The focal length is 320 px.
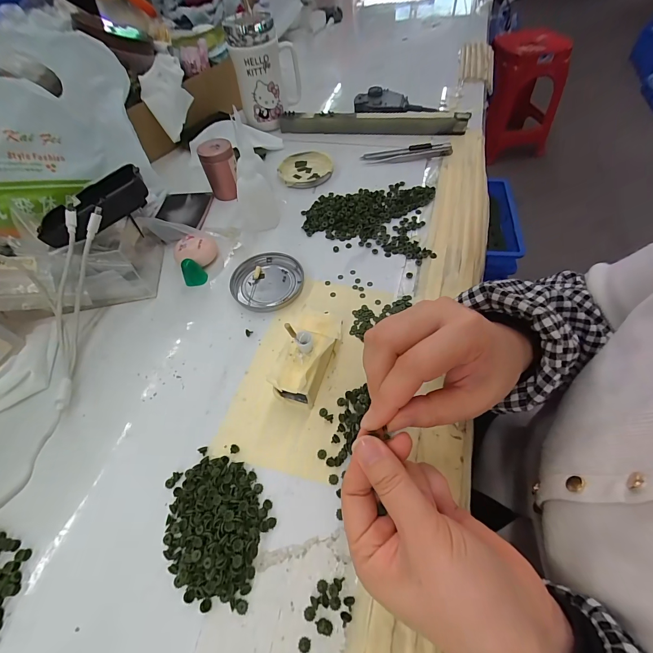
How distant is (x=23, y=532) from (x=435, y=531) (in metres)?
0.295

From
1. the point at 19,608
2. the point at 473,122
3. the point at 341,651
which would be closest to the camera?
the point at 341,651

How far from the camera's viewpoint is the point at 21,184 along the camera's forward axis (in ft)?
1.245

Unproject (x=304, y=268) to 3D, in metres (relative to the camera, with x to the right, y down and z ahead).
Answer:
(-0.025, -0.066, 0.365)

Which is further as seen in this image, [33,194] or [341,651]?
[33,194]

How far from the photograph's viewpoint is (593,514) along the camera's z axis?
0.636ft

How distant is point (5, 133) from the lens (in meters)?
0.358

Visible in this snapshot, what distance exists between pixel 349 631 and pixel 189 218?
447mm

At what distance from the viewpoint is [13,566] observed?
0.226m

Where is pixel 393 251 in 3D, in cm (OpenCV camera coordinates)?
(7.7, -8.6, 37.1)

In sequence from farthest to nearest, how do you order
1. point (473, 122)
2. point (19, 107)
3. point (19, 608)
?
point (473, 122), point (19, 107), point (19, 608)

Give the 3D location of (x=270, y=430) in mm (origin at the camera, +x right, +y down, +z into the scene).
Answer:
(-47, 87, 269)

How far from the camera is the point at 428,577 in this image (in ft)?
0.473

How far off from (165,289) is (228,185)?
176mm

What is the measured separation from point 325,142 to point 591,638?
1.946 ft

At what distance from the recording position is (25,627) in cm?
21.0

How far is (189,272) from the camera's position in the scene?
1.174 feet

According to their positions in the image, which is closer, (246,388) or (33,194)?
(246,388)

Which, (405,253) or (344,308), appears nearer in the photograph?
(344,308)

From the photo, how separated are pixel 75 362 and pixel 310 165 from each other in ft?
1.294

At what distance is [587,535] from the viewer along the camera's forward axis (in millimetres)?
191

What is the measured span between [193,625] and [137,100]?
63.5cm

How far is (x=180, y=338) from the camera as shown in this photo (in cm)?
32.8
